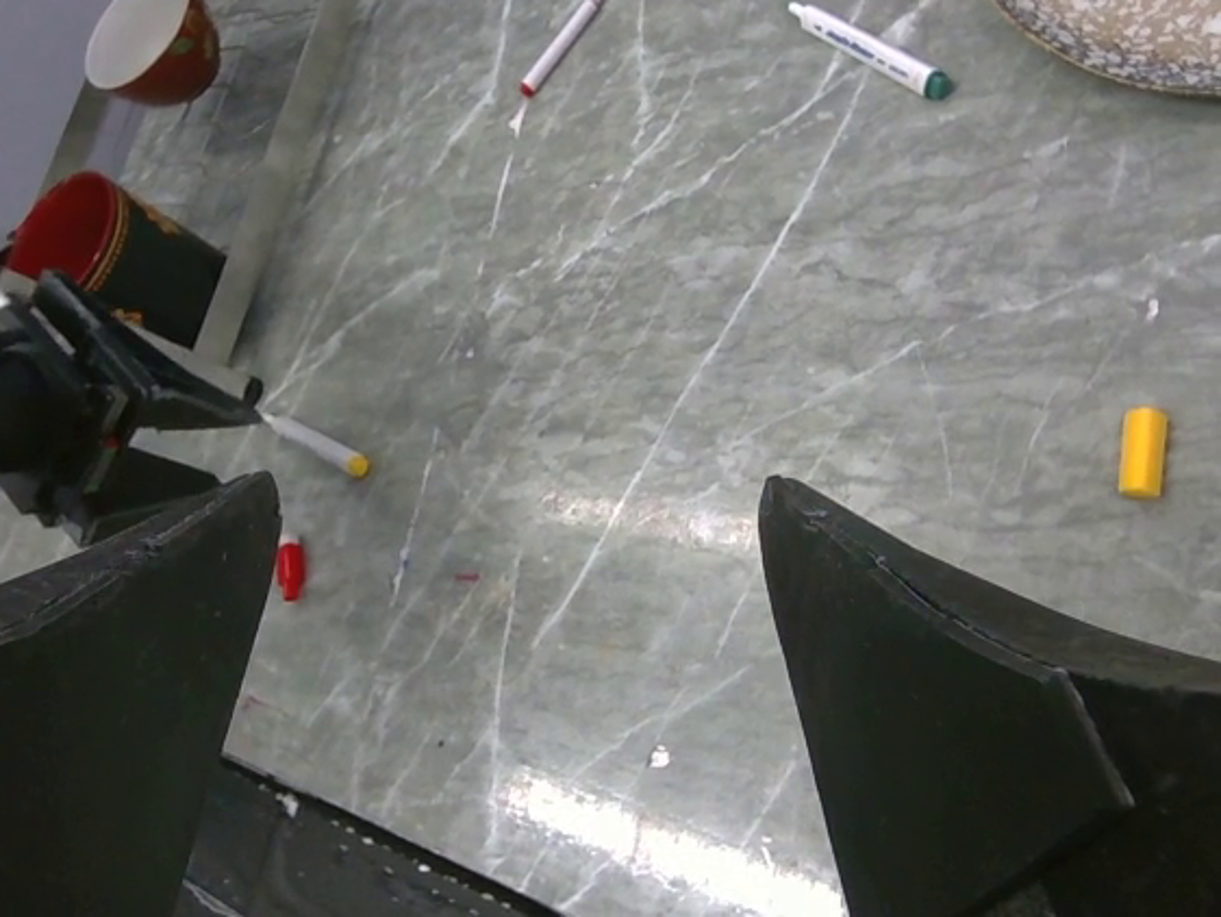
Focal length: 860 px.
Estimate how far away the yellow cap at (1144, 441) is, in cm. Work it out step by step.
Physical size ≈ 3.4 cm
Endpoints: (1140, 499), (1148, 406)
Size in pixels = √((1148 − 1140)² + (499 − 406)²) = 93 px
Depth = focal length × physical size ÷ size in pixels = 860 × 3.4 ÷ 93 = 31.4 cm
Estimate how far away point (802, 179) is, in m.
0.420
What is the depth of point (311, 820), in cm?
44.8
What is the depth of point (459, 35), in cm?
61.2
